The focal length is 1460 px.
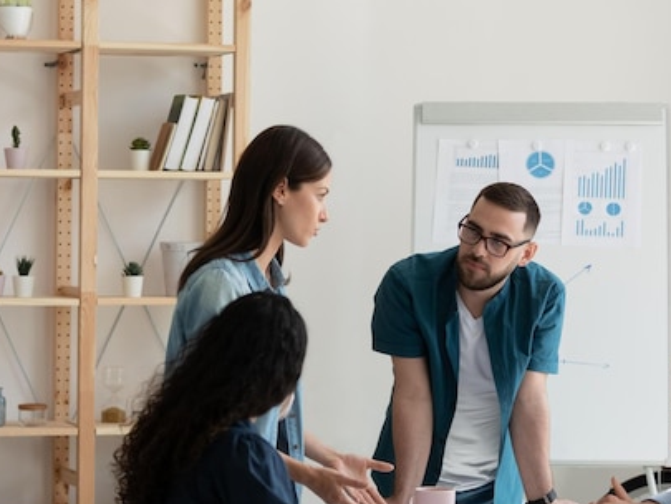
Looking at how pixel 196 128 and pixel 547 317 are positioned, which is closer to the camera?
pixel 547 317

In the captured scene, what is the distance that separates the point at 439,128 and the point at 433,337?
1.27 m

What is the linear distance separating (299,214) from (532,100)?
2463mm

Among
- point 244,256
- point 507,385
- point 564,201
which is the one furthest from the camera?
point 564,201

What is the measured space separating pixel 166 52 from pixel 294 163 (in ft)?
6.22

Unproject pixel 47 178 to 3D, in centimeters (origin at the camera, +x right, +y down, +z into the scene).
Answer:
(-91, -23, 464)

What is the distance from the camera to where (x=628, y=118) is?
14.5ft

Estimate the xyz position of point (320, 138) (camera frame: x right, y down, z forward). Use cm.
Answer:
(-5, -38, 489)

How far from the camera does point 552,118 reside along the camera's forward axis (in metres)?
4.40

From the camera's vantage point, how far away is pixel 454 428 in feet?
10.8

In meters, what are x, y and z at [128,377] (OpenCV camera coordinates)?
(-0.67, 0.41, 4.75)

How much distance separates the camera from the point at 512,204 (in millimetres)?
3167

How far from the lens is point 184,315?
2.62 meters

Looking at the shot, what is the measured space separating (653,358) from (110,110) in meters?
1.90

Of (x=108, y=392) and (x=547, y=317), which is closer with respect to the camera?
(x=547, y=317)

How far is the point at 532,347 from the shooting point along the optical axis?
3.29 meters

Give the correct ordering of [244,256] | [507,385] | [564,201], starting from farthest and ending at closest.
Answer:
[564,201] → [507,385] → [244,256]

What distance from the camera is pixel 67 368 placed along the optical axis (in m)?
4.68

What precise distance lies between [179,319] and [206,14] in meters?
2.36

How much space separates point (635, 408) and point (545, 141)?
0.85m

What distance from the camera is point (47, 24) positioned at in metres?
4.72

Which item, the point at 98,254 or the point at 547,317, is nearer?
the point at 547,317
